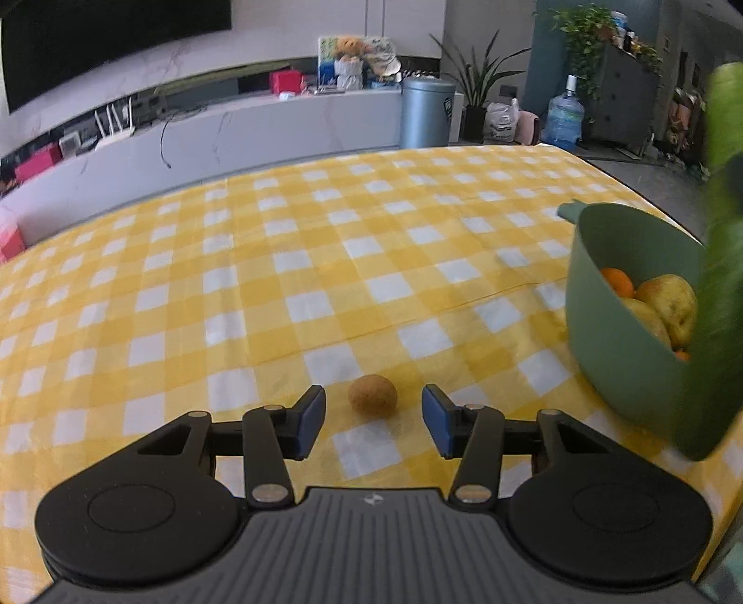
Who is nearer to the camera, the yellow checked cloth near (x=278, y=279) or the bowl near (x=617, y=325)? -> Looks like the bowl.
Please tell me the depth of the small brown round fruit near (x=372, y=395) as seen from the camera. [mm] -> Close to 178 mm.
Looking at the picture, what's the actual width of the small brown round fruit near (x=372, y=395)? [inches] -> Just about 1.0 in.
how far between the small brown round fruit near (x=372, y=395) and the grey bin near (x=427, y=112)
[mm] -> approx 1588 mm
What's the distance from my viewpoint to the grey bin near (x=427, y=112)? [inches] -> Roughly 55.6 in from the viewpoint.
